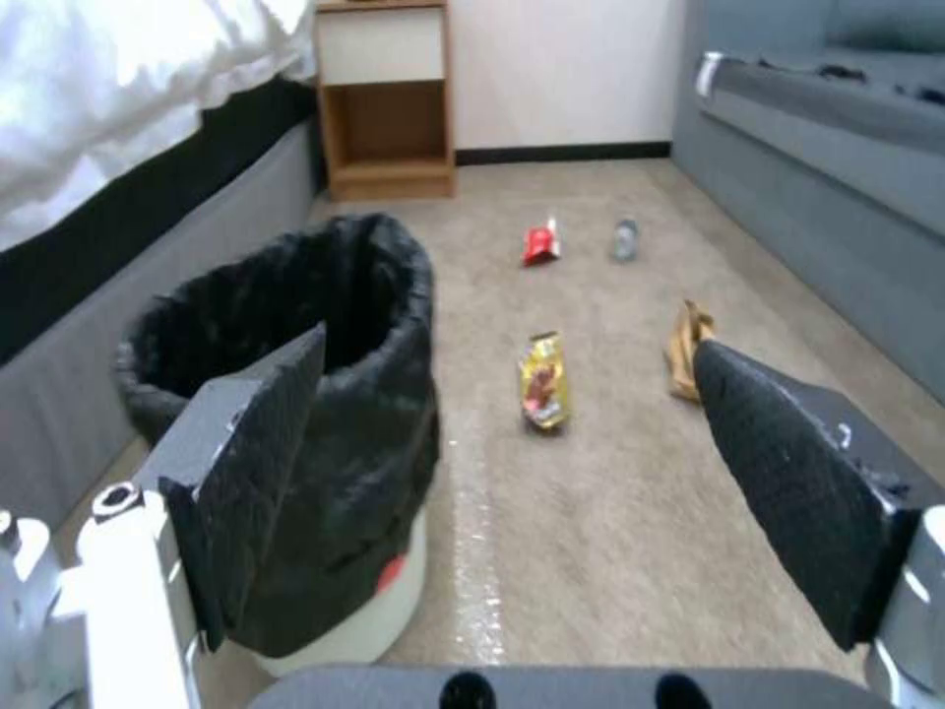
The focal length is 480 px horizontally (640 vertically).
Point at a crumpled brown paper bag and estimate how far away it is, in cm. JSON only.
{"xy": [680, 349], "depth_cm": 81.5}
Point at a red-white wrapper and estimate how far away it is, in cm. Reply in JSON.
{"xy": [538, 245], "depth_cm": 114.6}
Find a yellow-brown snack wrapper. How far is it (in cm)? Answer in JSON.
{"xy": [544, 380], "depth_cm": 79.2}
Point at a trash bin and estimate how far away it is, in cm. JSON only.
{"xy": [359, 458], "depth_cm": 34.3}
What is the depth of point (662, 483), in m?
0.639
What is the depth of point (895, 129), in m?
0.777
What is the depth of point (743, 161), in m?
1.252
